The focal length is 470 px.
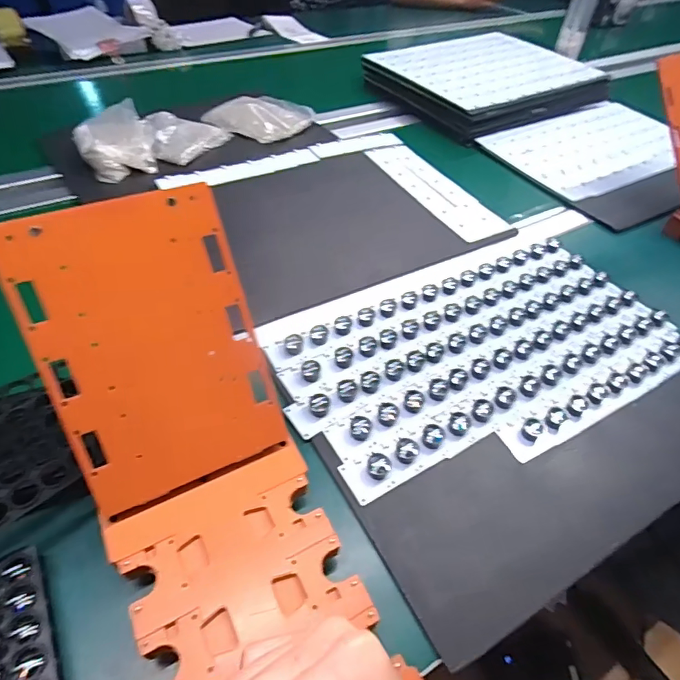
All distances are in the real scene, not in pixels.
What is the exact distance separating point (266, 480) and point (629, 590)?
102.5cm

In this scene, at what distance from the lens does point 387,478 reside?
450 millimetres

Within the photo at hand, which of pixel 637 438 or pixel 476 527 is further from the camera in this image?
pixel 637 438

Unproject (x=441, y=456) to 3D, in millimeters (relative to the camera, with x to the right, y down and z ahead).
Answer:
(102, 117, 470)

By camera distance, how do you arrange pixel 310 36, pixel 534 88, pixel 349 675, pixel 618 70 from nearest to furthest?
pixel 349 675, pixel 534 88, pixel 618 70, pixel 310 36

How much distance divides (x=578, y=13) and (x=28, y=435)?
55.06 inches

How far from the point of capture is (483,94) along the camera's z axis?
958 millimetres

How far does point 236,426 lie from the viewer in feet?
1.337

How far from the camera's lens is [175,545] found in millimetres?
376

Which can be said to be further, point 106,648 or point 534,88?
point 534,88

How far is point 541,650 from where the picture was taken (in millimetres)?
818

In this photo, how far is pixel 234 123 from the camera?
0.904m

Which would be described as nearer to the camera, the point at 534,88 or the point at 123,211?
the point at 123,211

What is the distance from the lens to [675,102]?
0.711 meters

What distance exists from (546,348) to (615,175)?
0.534m

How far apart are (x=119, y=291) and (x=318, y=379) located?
0.234 m

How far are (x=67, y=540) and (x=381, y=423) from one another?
0.999ft

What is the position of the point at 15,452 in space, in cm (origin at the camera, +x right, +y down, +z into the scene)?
(-27.5, 9.5, 39.5)

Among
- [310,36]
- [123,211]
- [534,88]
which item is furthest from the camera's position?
[310,36]

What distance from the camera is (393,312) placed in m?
0.606

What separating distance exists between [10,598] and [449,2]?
204.5 centimetres

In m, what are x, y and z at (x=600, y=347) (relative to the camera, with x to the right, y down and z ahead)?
(0.316, 0.009, 0.566)

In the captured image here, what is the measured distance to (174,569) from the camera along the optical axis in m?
0.362
